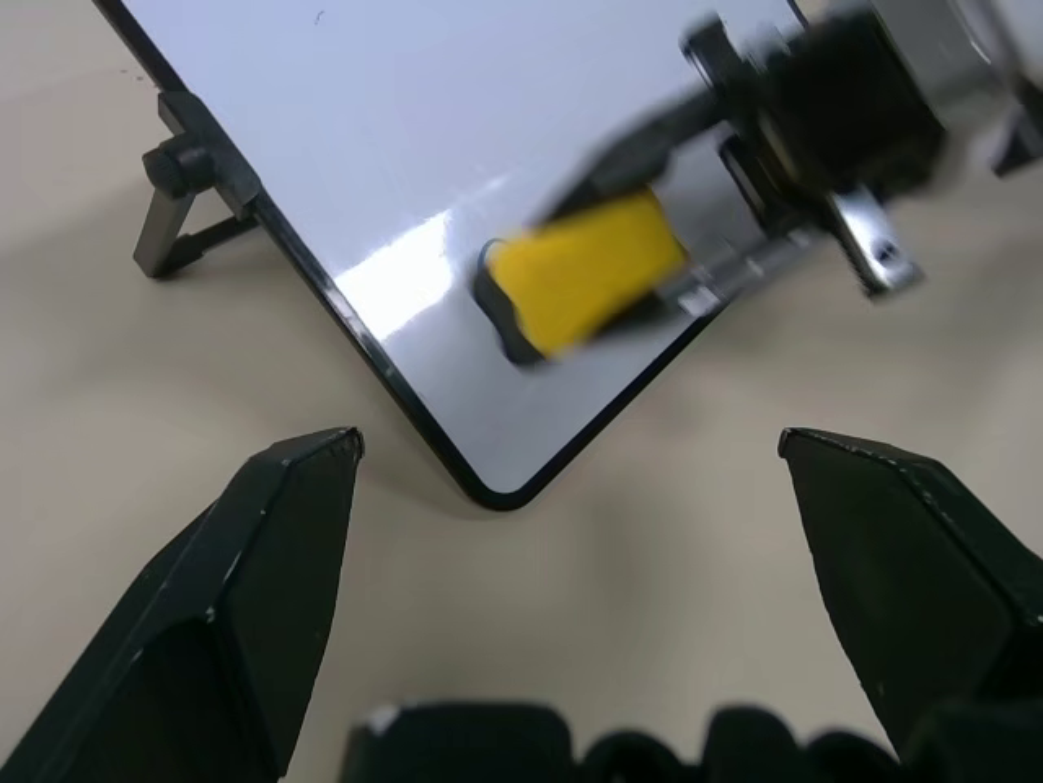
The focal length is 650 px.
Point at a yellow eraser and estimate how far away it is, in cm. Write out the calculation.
Location: (566, 278)
Opposite edges: (491, 316), (670, 226)
Size in the image = √((670 - 491)² + (316 - 226)²) = 200 px
True size ≈ 5.7 cm
Distance = focal length · true size / size in the image = 650 · 5.7 / 200 = 18.5 cm
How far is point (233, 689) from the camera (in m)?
0.062
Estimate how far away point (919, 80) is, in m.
0.142
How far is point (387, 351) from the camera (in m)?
0.170
